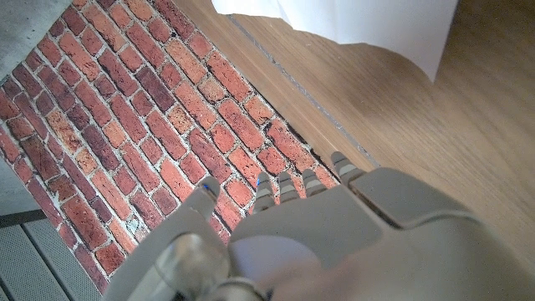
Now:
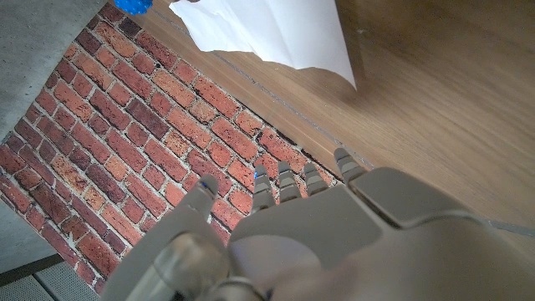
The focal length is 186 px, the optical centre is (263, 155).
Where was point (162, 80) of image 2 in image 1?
[176, 51]
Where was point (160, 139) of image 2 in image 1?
[164, 112]
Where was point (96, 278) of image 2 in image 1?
[77, 243]
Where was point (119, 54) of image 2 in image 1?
[134, 15]
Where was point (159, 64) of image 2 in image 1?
[175, 33]
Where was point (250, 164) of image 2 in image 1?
[253, 155]
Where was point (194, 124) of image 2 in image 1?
[200, 102]
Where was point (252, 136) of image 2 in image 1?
[260, 126]
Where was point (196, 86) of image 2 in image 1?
[208, 62]
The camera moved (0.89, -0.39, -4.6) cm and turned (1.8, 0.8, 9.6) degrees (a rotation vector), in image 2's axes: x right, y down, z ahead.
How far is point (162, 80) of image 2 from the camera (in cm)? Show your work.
Same point in image 1: (176, 51)
Lens distortion: small, but non-square pixels can throw off triangulation
Depth ≈ 68.4 cm
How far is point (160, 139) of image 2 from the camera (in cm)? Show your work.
Same point in image 1: (164, 112)
Lens distortion: small
Corrected for the turn = (164, 112) rotated by (-1.8, -0.8, -9.6) degrees = (156, 135)
Parallax in x = 156 − 160 = -4 px, too small to triangulate
Depth ≈ 66.9 cm
